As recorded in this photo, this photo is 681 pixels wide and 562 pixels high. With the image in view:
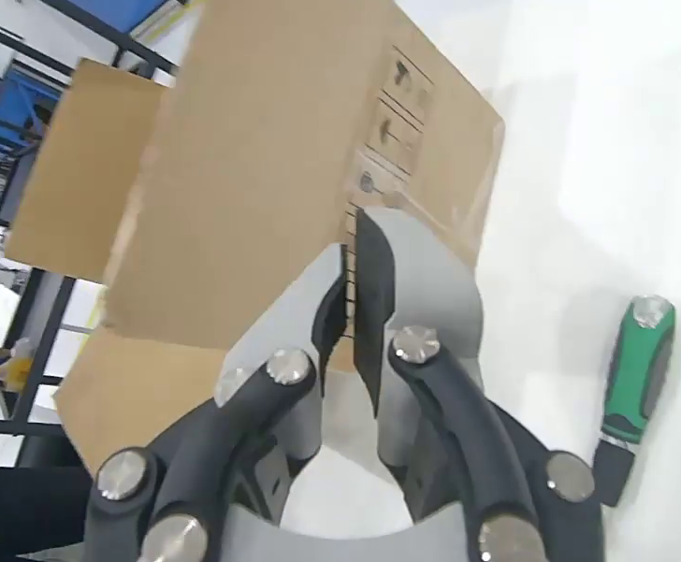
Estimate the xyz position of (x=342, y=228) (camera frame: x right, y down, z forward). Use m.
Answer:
(0.000, -0.027, 0.251)

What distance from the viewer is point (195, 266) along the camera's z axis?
18.3cm

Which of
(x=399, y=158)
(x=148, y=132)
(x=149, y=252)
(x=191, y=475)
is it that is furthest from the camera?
(x=148, y=132)

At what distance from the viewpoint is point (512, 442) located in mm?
75

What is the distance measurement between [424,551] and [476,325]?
3.9cm

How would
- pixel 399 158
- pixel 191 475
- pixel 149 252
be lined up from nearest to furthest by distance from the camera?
pixel 191 475 → pixel 149 252 → pixel 399 158

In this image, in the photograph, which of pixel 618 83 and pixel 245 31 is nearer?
pixel 245 31

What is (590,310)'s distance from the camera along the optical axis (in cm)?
29.4

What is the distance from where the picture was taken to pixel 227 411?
82mm

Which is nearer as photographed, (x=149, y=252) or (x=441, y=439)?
(x=441, y=439)

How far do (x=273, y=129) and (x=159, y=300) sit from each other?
0.086 metres

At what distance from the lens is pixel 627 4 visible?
12.06 inches

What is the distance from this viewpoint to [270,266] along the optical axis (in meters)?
0.212

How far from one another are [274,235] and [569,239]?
21.8cm

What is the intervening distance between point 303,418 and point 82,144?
504 millimetres

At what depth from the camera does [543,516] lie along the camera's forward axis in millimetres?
70

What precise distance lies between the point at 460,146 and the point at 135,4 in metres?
4.602

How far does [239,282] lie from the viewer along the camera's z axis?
7.88 inches

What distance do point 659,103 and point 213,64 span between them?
0.292 m

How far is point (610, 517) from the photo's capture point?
0.269m

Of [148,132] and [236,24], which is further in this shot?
[148,132]

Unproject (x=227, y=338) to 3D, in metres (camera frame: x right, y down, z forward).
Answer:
(-0.048, 0.025, 0.200)

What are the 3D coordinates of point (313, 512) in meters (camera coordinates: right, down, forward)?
(-0.024, 0.208, 0.438)
